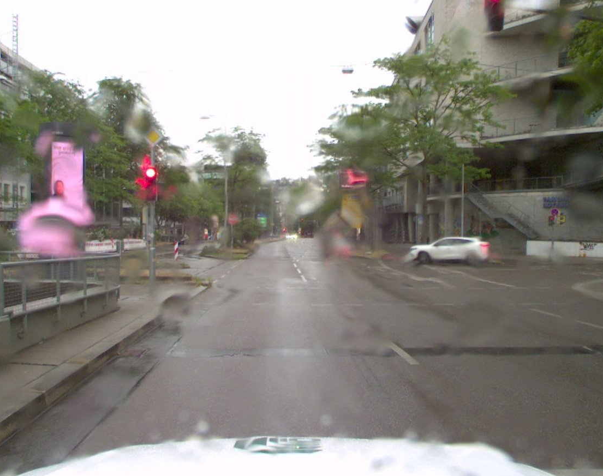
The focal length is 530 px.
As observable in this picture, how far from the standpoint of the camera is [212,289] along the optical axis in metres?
15.6

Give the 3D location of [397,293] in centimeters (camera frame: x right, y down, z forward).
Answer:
(259, 150, 1475)

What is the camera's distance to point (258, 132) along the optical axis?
47660mm

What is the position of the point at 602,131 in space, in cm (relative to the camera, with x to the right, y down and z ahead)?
(2067, -727, 3793)

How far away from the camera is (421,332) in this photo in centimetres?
856

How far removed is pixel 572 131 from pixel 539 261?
39.6ft

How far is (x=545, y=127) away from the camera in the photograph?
128 ft

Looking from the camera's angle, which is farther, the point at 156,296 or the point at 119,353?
the point at 156,296

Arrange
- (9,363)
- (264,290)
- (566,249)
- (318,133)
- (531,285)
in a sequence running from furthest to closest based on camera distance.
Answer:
(318,133) → (566,249) → (531,285) → (264,290) → (9,363)

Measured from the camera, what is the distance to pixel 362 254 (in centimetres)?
3851

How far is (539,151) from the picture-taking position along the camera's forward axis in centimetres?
4684

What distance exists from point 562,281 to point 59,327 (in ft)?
55.5

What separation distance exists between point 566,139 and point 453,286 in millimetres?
30294

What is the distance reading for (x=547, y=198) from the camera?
1581 inches

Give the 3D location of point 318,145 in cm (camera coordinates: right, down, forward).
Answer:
(135, -805, 4697)

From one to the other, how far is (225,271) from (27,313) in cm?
1727

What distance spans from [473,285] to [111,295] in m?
11.5

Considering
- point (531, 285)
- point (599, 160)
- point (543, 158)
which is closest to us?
point (531, 285)

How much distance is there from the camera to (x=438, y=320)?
989cm

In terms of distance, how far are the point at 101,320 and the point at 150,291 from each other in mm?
4872

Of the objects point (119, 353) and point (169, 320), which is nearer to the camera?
point (119, 353)

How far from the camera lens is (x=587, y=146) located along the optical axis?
41898 millimetres

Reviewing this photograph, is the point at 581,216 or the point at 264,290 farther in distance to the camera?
the point at 581,216
